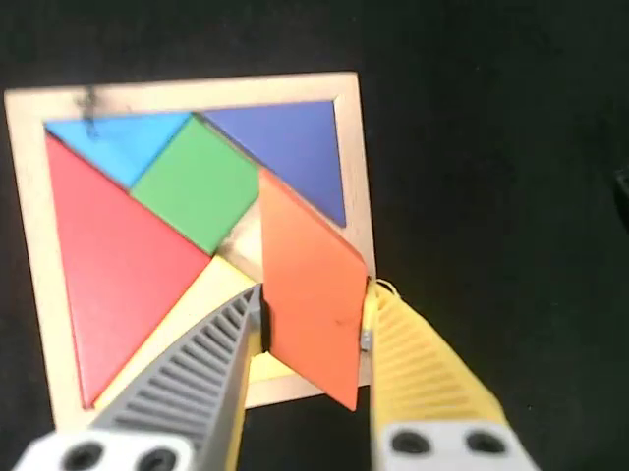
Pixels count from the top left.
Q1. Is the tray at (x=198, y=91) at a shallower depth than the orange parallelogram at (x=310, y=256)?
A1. Nope

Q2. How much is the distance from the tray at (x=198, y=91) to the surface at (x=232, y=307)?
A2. 8.7 centimetres

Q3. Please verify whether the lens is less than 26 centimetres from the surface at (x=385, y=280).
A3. Yep

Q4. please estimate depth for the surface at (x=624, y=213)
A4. 13.5 centimetres

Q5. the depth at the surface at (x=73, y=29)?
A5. 15.8 centimetres

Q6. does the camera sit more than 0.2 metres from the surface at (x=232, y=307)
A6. Nope

